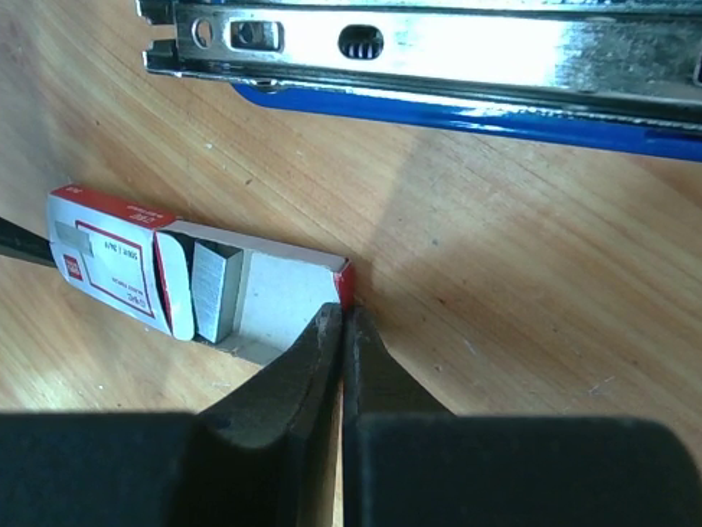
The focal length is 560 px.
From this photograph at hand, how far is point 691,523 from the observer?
0.030 meters

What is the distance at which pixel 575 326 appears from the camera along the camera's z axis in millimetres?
116

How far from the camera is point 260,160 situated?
0.155 m

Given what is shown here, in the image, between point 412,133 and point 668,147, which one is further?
point 412,133

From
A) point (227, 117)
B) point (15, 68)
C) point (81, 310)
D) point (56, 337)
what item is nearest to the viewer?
point (227, 117)

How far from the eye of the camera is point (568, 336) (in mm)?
118

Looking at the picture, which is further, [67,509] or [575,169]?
[575,169]

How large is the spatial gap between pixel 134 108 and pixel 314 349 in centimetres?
11.6

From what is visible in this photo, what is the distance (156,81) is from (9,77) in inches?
3.74

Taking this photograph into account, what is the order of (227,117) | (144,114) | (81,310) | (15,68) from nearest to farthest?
(227,117), (144,114), (15,68), (81,310)

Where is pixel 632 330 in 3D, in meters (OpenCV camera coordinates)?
(0.056, 0.013, 0.109)

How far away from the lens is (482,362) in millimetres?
134

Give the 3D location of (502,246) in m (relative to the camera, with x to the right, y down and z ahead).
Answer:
(0.033, -0.004, 0.120)

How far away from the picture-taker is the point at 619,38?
0.231ft

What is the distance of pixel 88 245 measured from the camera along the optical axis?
0.653 feet

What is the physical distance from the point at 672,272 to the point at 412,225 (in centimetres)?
5.5

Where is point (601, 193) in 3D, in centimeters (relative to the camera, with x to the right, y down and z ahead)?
(4.7, -1.3, 10.4)

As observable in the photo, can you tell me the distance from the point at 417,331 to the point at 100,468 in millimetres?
115

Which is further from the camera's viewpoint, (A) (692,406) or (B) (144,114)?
(B) (144,114)

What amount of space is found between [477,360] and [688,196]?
6.0 centimetres

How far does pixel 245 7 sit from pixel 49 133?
15.0 centimetres

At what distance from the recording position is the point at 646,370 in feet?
0.362

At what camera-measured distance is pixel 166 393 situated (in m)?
0.233
